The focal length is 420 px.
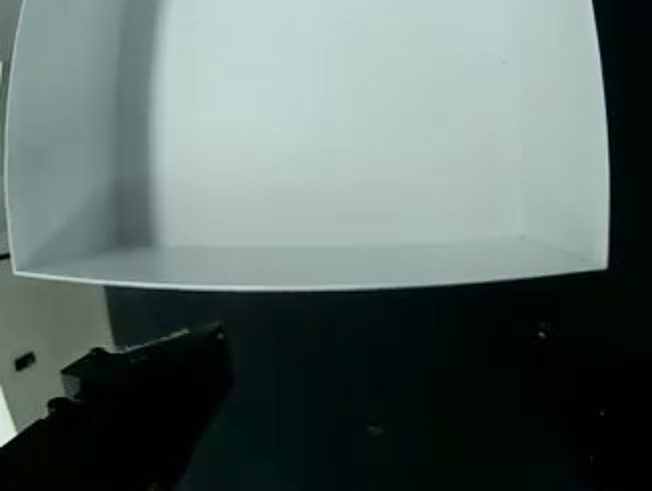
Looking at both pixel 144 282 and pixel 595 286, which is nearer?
pixel 144 282

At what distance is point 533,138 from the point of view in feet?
0.93

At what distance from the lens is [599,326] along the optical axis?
0.33 metres

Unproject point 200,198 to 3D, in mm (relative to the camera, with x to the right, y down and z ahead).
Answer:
(-110, -38, 356)

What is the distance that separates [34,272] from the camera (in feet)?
0.80

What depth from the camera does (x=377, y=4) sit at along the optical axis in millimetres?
313

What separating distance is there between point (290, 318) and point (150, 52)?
10.79 inches

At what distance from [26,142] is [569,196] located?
37.6 cm

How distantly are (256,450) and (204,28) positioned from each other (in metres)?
0.40

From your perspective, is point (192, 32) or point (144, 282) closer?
point (144, 282)

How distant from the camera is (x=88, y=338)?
3.571ft

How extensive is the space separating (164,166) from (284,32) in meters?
0.16

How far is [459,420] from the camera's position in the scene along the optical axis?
36.2 cm

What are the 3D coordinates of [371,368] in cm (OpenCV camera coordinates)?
(3.8, 10.9, 36.2)

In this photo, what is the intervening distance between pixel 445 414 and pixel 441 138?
25.0 cm

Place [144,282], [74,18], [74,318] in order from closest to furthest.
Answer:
[144,282], [74,18], [74,318]

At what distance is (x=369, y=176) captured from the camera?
0.34 metres

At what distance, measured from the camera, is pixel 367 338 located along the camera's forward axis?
35.8 centimetres

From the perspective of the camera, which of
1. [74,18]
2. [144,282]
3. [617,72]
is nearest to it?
[144,282]

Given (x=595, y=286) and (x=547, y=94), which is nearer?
(x=547, y=94)

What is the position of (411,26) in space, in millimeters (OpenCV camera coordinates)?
(69, -181, 313)

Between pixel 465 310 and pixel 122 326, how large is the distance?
326 mm

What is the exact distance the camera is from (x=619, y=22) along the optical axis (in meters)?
0.29
